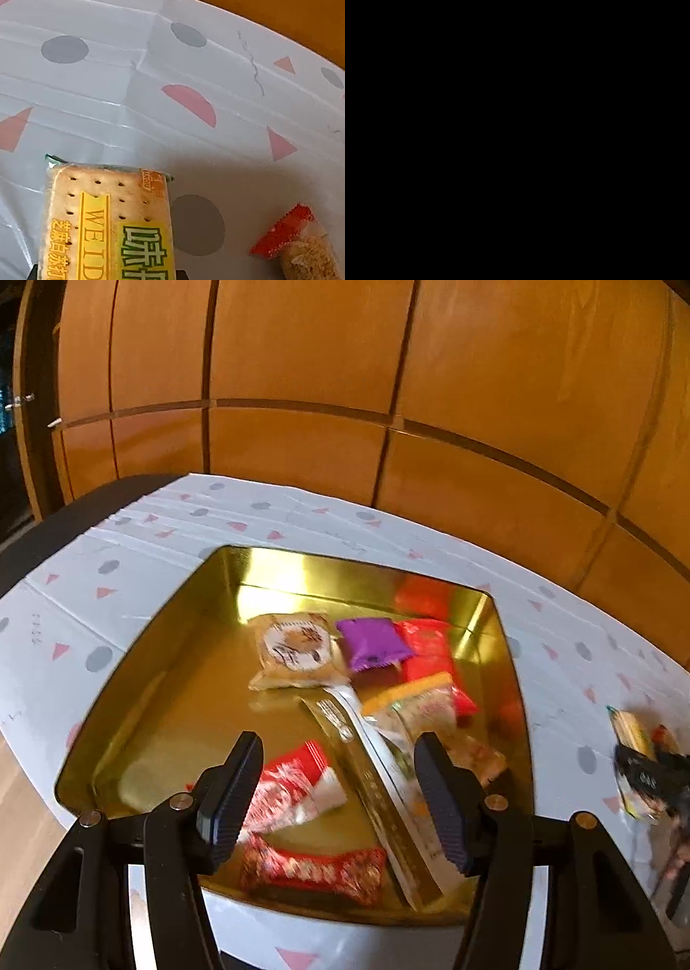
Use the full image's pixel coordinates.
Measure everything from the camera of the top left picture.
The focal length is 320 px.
sensor-to-surface at [41, 152] distance (centimeters): 13.9
the surface at [136, 182] camera range (centimeters): 12.3
the surface at [216, 68] depth from viewpoint (centimeters): 23.0
closest to lens, the surface at [312, 137] or the surface at [4, 124]: surface at [4, 124]
the surface at [136, 55]/the surface at [286, 258] closer to camera: surface at [286, 258]
the surface at [286, 258] to the surface at [216, 68] dist (centimeters): 14.3
Euclidean distance the surface at [136, 182] to the surface at [41, 152] (centimeters): 5.1
